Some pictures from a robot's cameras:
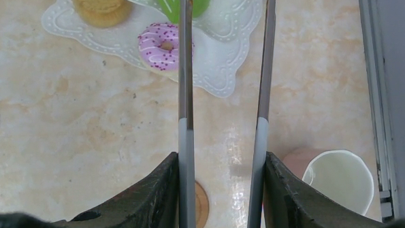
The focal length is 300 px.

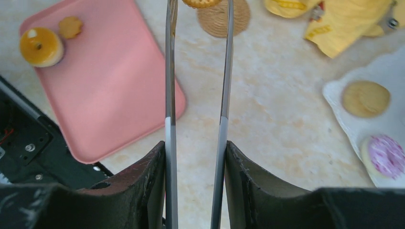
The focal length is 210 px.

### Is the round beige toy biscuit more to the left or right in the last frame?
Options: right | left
right

